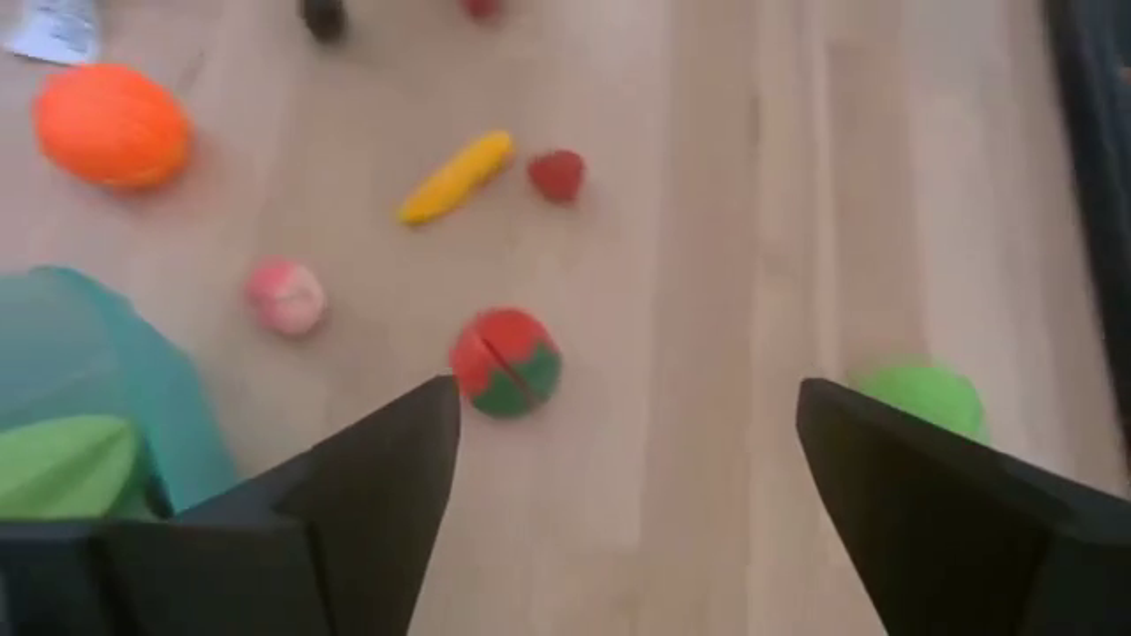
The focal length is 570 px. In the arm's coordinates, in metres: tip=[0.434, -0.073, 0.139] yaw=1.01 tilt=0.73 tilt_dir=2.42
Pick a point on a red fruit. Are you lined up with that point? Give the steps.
Red fruit: at (555, 168)
Going straight down, the gripper lands at: (538, 473)
Gap right in the image ≈ 0.002 m
Gap up in the image ≈ 0.136 m
Image right, in the arm's axes = (cos(yaw), sin(yaw)) = (cos(1.01), sin(1.01)) = (0.532, 0.847)
Image up, in the arm's axes = (-sin(yaw), cos(yaw)) = (-0.847, 0.532)
Move = gap right · image right + gap up · image up = 0.002 · (0.532, 0.847) + 0.136 · (-0.847, 0.532) = (-0.114, 0.074) m
Target = tip + move = (0.434, -0.073) + (-0.114, 0.074) = (0.320, 0.001) m
Length of the move = √((-0.114)² + 0.074²) = 0.136 m
Lined up (within 0.02 m)? 0.136 ≥ 0.02, so no
